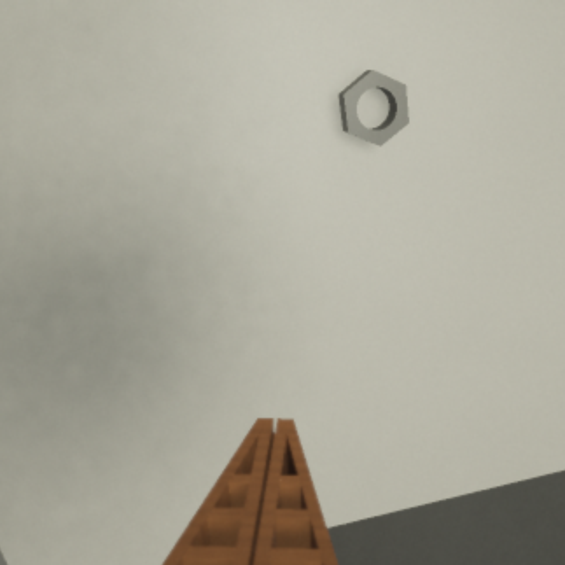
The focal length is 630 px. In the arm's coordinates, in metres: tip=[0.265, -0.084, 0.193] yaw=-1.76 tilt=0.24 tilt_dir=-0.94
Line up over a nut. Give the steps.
Nut: pixel (394, 107)
Spot straight below the gripper: (244, 202)
Offset right in the image ≈ 0.079 m
Offset up in the image ≈ 0.050 m
Image right, in the arm's axes = (cos(yaw), sin(yaw)) = (cos(-1.76), sin(-1.76)) = (-0.188, -0.982)
Image up, in the arm's axes = (-sin(yaw), cos(yaw)) = (0.982, -0.188)
Move = offset right * image right + offset up * image up = 0.079 * (-0.188, -0.982) + 0.050 * (0.982, -0.188) = (0.034, -0.087) m
New position = tip + move = (0.265, -0.084) + (0.034, -0.087) = (0.299, -0.171) m
Distance to move = sqrt(0.034^2 + (-0.087)^2) = 0.093 m
Lined up before the move (within 0.02 m)? 0.093 >= 0.02, so no
